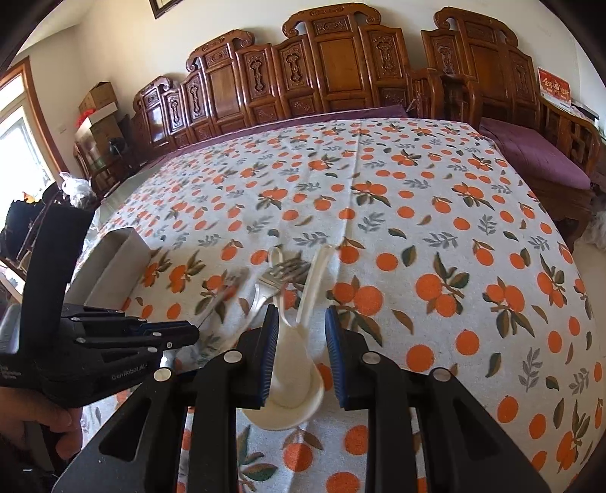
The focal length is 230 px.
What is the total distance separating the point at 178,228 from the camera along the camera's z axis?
1.123 feet

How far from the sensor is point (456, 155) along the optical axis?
31.2cm

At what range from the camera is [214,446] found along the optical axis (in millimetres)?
40

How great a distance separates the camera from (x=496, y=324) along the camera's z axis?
13.3cm

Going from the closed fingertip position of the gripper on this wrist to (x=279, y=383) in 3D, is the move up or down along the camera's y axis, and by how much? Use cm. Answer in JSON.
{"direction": "down", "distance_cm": 4.8}

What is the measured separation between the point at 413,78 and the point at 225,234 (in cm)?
94.1

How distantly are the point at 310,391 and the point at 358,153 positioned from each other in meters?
0.371

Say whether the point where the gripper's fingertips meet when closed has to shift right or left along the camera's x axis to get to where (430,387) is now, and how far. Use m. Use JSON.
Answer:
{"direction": "right", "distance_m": 0.040}

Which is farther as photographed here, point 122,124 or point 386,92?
point 122,124

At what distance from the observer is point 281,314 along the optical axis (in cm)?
19.0

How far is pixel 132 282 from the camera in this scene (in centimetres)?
26.7

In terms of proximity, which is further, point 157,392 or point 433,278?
point 433,278

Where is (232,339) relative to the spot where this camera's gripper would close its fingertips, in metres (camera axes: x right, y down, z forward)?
(-0.060, 0.035, 0.054)

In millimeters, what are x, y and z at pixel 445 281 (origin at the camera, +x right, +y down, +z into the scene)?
(125, 22, 174)

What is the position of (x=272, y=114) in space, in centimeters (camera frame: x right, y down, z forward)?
(-16.5, -80.2, 114.3)

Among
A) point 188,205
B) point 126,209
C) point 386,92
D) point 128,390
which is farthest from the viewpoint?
point 386,92

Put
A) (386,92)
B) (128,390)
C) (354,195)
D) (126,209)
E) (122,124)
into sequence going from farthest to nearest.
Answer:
(122,124), (386,92), (126,209), (354,195), (128,390)

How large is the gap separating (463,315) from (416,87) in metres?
0.943

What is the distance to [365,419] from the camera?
0.399ft

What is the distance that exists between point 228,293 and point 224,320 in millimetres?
31

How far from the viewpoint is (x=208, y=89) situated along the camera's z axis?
1.130 meters

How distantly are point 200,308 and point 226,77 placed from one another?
4.777 ft

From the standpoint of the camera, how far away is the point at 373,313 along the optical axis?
0.175 metres

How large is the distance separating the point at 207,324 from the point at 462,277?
240 mm

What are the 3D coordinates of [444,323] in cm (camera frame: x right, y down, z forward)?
(11.1, 5.2, 15.1)

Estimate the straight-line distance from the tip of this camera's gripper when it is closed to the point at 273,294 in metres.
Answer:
0.082

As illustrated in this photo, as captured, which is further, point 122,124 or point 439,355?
point 122,124
